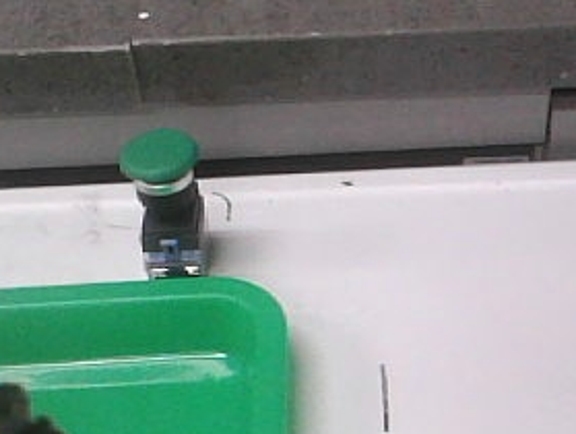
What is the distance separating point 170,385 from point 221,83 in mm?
167

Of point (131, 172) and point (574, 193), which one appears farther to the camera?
point (574, 193)

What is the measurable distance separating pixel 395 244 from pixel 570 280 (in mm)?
93

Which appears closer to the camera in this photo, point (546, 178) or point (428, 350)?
point (428, 350)

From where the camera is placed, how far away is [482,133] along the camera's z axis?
1.920 feet

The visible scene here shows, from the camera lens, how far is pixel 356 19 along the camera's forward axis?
538 mm

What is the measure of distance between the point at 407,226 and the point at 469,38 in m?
0.11

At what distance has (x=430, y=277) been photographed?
1.708 ft

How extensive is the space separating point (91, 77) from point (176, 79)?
0.04m

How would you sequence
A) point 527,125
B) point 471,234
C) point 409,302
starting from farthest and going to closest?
point 527,125, point 471,234, point 409,302

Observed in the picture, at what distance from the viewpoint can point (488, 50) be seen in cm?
53.1

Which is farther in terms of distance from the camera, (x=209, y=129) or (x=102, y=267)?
(x=209, y=129)

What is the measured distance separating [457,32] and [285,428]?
22.9cm

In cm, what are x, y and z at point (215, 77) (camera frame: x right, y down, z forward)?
(-3.9, -7.5, 54.6)

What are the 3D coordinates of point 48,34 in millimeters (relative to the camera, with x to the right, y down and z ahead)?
(-128, -98, 547)

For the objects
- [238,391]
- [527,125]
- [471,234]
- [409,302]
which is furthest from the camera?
[527,125]

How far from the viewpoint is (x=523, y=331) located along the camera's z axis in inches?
19.19

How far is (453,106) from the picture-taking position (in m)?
0.57

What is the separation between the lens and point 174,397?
1.547 ft

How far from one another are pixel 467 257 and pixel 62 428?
0.22 meters

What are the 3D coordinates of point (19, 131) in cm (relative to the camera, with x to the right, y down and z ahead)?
(-15.1, -4.9, 58.2)

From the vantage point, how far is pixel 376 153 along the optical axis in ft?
1.97

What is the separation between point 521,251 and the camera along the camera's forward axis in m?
0.53
